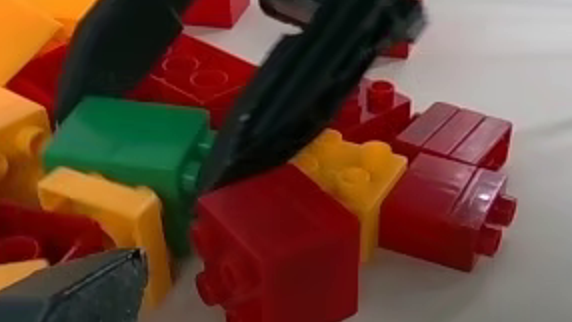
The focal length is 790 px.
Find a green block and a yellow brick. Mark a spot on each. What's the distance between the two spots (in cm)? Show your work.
Green block: at (143, 145), depth ≈ 21.4 cm
Yellow brick: at (129, 211), depth ≈ 20.0 cm
Gap in the image plane ≈ 1.8 cm
Depth gap = 21.4 − 20.0 = 1.4 cm
Straight-line distance = √(gap in the image plane² + depth gap²) = √(1.8² + 1.4²) = 2.3 cm
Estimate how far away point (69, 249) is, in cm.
20.2
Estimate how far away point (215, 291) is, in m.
0.203
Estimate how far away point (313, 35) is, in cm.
20.6
